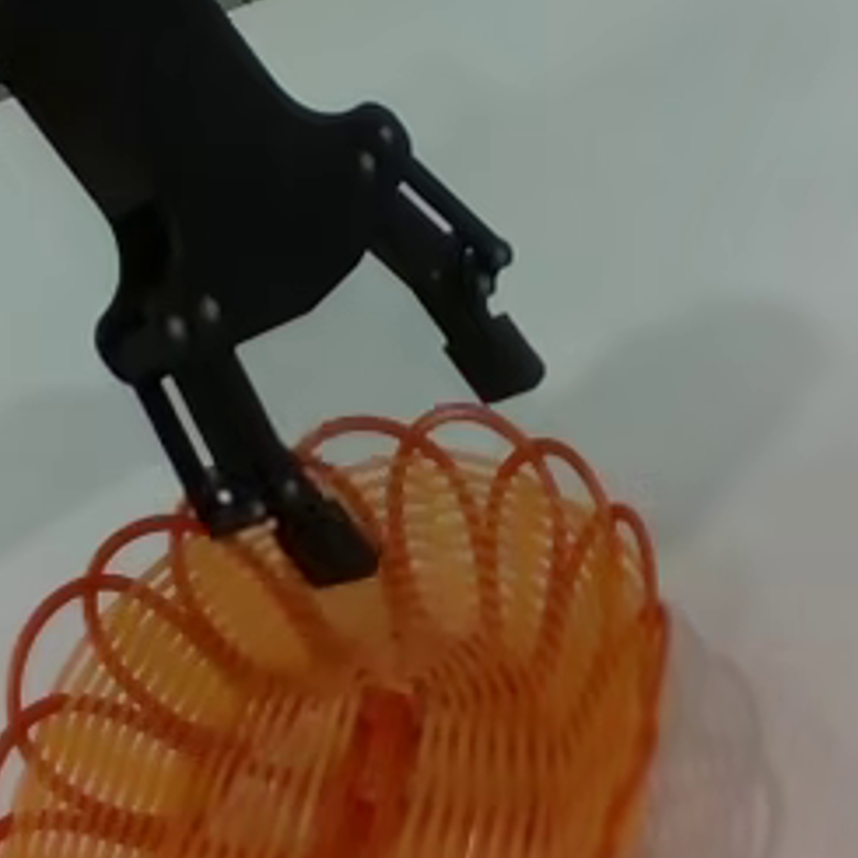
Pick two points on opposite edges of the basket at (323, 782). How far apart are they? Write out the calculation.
Physical size ≈ 13.7 cm
Edges: (8, 716), (660, 716)
Size in the image = 660 - 8 = 652 px
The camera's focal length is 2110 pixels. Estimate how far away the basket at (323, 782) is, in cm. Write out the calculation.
Distance from the camera = focal length * physical size / size in the image = 2110 * 13.7 / 652 = 44.3 cm
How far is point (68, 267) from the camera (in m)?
0.708
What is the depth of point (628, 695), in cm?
45.0
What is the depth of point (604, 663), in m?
0.462
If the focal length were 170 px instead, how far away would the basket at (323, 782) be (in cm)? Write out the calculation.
Distance from the camera = focal length * physical size / size in the image = 170 * 13.7 / 652 = 3.6 cm
